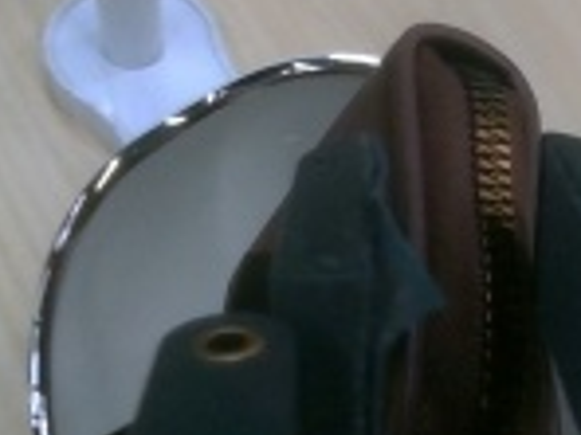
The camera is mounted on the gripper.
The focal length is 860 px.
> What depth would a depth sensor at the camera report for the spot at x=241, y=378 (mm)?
66 millimetres.
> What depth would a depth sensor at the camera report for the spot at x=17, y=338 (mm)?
259 millimetres.
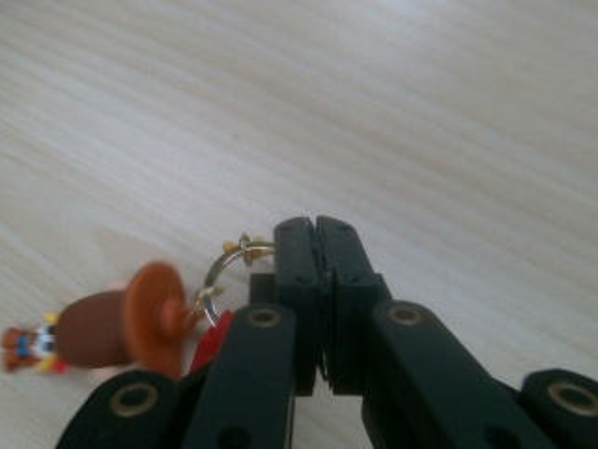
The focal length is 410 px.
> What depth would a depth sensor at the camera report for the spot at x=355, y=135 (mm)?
166 millimetres.
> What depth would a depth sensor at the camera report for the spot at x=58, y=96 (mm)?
169 millimetres.
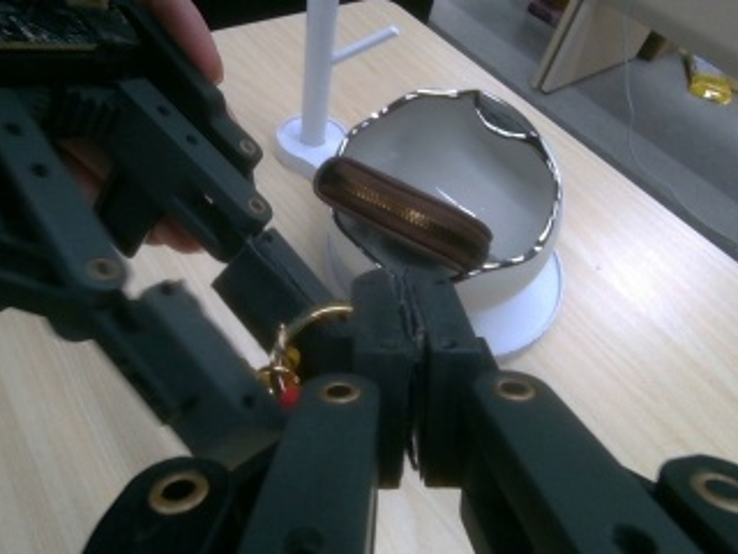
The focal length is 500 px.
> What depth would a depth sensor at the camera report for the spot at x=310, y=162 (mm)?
380 millimetres.
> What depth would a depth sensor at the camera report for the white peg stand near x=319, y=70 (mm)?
350 millimetres.
